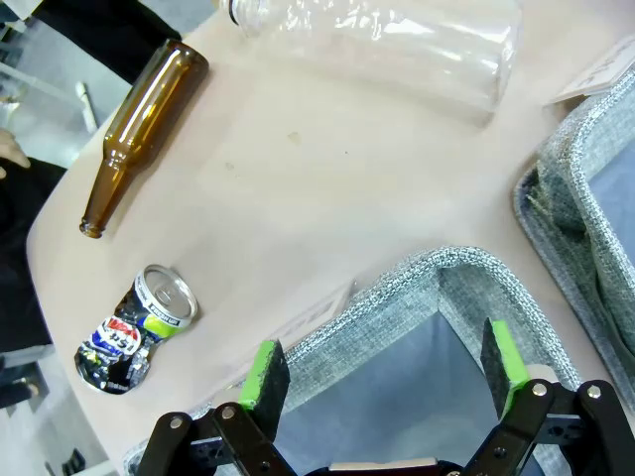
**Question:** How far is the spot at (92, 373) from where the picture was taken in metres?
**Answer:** 0.249 metres

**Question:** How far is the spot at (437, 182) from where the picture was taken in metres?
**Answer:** 0.237 metres

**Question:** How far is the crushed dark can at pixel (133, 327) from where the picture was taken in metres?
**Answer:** 0.245 metres

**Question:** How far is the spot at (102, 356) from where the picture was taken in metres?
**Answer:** 0.251 metres

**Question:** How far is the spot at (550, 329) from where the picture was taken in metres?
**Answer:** 0.133 metres

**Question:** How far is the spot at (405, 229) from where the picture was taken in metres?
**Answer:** 0.240 metres

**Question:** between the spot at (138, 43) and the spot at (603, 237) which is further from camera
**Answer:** The spot at (138, 43)

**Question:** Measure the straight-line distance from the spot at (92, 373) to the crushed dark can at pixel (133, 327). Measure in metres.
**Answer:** 0.068 metres

